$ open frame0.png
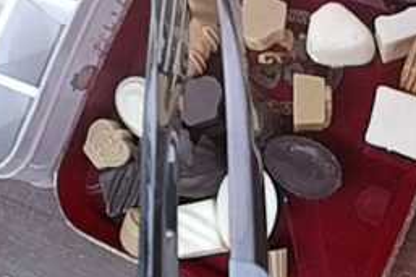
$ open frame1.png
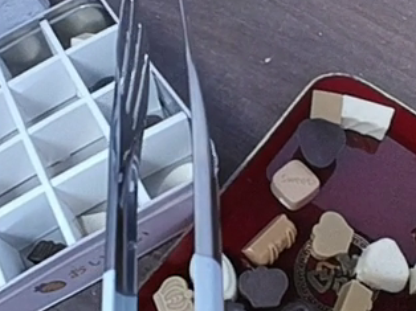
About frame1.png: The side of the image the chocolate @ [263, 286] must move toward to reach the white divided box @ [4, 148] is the left.
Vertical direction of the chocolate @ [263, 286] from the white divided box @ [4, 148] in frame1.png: down
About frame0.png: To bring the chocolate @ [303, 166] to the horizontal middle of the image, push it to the left.
